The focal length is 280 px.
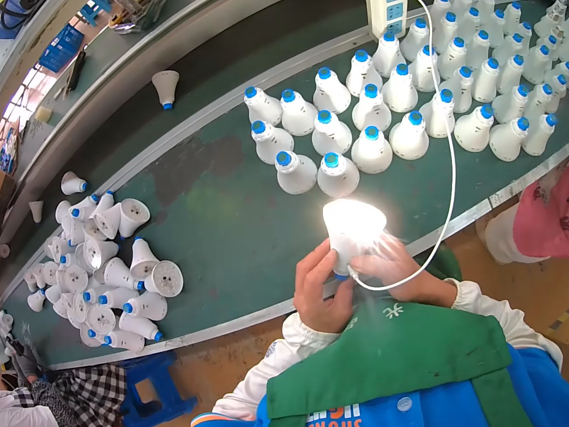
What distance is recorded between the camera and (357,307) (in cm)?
32.4

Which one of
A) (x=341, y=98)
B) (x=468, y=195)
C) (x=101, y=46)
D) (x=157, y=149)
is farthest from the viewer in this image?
(x=101, y=46)

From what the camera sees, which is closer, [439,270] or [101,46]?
[439,270]

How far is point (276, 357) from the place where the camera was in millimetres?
333

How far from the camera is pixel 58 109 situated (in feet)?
2.72

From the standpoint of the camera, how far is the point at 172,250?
0.50 meters

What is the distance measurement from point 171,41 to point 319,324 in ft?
2.22

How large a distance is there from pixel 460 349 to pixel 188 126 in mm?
586

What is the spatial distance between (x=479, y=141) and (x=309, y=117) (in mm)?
281

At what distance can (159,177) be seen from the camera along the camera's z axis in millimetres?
544

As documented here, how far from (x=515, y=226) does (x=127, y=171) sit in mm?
1115

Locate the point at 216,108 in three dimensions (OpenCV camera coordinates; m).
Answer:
(-0.138, -0.214, 0.522)

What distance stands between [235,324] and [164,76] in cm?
54.1

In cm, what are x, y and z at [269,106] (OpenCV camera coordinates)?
(-2.6, -18.1, 44.3)

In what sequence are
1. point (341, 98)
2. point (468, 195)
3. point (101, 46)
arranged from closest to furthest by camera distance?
point (468, 195)
point (341, 98)
point (101, 46)

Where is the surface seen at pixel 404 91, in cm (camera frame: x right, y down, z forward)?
(19.2, -19.4, 37.9)

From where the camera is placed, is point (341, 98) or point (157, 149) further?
point (157, 149)

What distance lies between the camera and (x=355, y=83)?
415 millimetres

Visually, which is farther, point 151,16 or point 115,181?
point 151,16

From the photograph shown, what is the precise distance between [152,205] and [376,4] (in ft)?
1.85

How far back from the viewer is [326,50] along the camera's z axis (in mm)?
469

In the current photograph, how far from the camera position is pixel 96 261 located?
472 mm

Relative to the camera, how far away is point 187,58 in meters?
0.59
